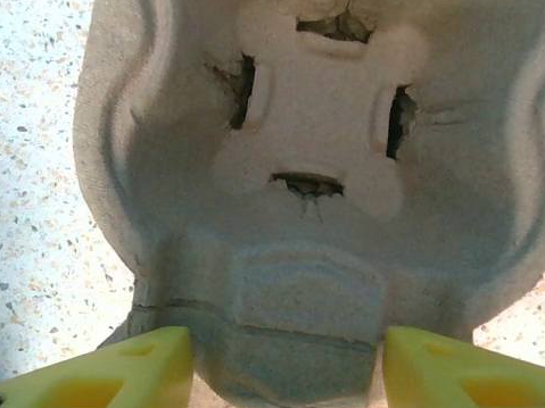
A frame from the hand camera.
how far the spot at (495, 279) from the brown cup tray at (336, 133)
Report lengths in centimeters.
5.7 cm
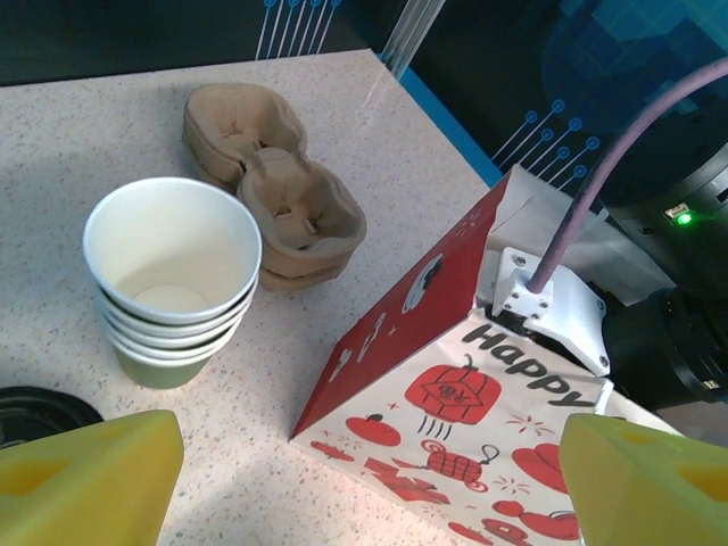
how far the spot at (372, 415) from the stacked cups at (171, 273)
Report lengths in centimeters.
17.1 cm
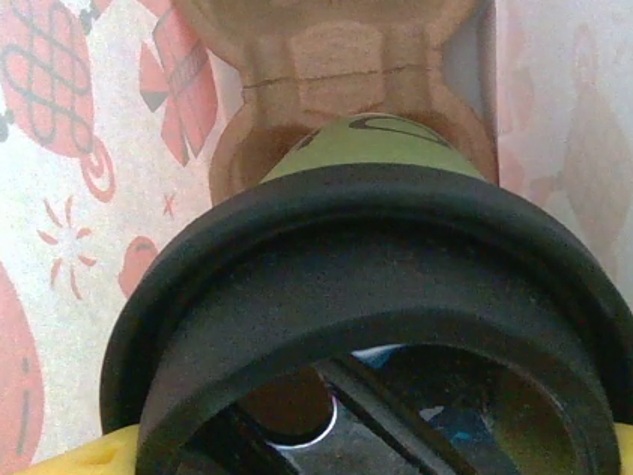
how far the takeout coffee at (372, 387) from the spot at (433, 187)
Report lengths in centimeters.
2.7 cm
